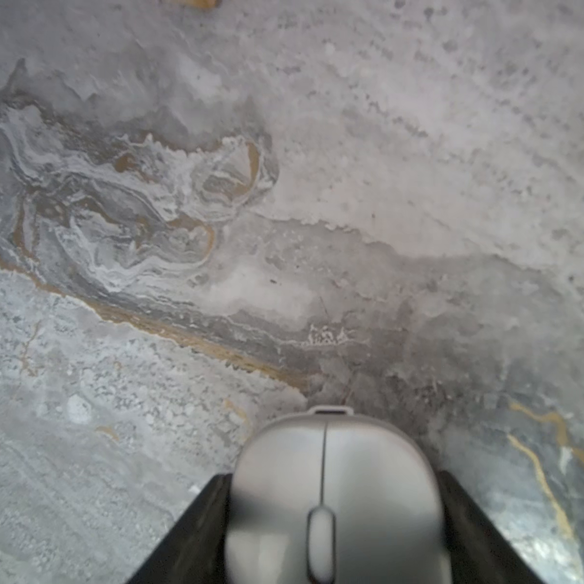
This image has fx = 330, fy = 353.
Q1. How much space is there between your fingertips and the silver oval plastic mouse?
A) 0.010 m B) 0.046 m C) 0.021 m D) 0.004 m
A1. C) 0.021 m

